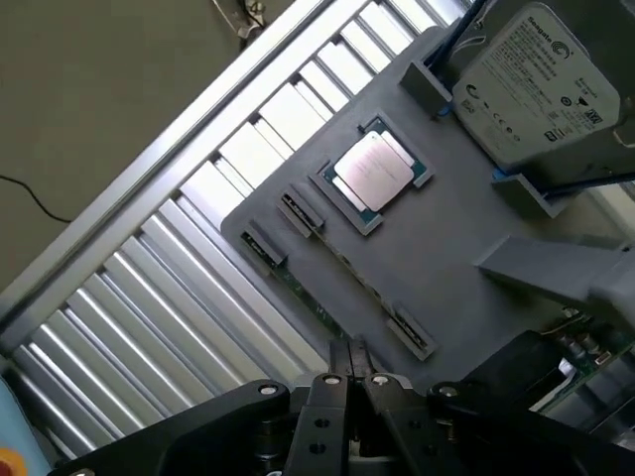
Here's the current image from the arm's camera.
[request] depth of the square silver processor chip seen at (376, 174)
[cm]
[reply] 25.6 cm
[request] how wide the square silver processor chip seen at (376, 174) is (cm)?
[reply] 4.3 cm
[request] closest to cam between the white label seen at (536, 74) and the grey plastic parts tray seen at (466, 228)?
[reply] The white label
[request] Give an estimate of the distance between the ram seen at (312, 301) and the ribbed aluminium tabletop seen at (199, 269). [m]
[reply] 0.088 m
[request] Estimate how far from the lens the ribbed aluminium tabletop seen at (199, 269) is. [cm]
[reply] 28.7 cm
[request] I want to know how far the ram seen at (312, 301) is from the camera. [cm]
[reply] 26.5 cm
